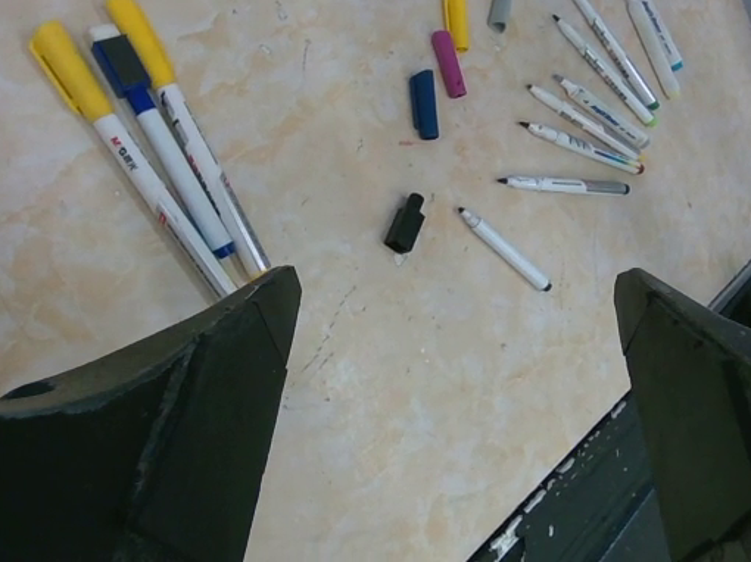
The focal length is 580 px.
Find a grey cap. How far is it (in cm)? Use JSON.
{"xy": [501, 6], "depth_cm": 39.9}
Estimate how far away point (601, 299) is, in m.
0.419
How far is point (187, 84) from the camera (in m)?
0.265
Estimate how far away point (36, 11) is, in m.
0.233
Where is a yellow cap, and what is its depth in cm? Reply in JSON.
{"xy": [53, 47], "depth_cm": 22.5}
